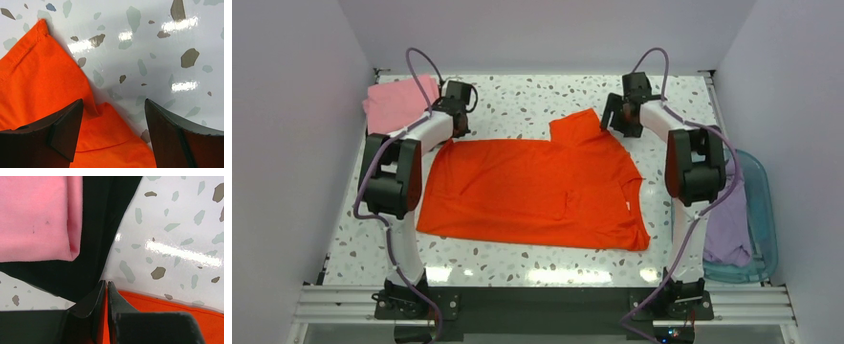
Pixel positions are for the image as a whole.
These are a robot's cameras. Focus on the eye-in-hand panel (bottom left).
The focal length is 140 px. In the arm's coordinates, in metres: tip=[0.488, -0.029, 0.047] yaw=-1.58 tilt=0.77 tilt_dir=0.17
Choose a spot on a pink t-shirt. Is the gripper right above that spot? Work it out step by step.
Pink t-shirt: at (33, 214)
Where the gripper would land: (112, 277)
Offset right in the image ≈ -0.056 m
Offset up in the image ≈ 0.065 m
Image right, in the arm's axes = (cos(yaw), sin(yaw)) = (cos(-1.58), sin(-1.58)) = (-0.009, -1.000)
Image up, in the arm's axes = (-sin(yaw), cos(yaw)) = (1.000, -0.009)
Move = offset right × image right + offset up × image up = -0.056 × (-0.009, -1.000) + 0.065 × (1.000, -0.009) = (0.066, 0.055) m
Target = tip + move = (0.488, -0.029) + (0.066, 0.055) = (0.554, 0.026) m
Length of the move = √(0.066² + 0.055²) = 0.086 m
Lined up (within 0.02 m)? 0.086 ≥ 0.02, so no
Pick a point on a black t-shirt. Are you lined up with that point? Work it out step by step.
Black t-shirt: at (94, 228)
Where the gripper would land: (112, 277)
Offset right in the image ≈ -0.011 m
Offset up in the image ≈ 0.057 m
Image right, in the arm's axes = (cos(yaw), sin(yaw)) = (cos(-1.58), sin(-1.58)) = (-0.009, -1.000)
Image up, in the arm's axes = (-sin(yaw), cos(yaw)) = (1.000, -0.009)
Move = offset right × image right + offset up × image up = -0.011 × (-0.009, -1.000) + 0.057 × (1.000, -0.009) = (0.057, 0.010) m
Target = tip + move = (0.488, -0.029) + (0.057, 0.010) = (0.545, -0.019) m
Length of the move = √(0.057² + 0.010²) = 0.058 m
Lined up (within 0.02 m)? 0.058 ≥ 0.02, so no
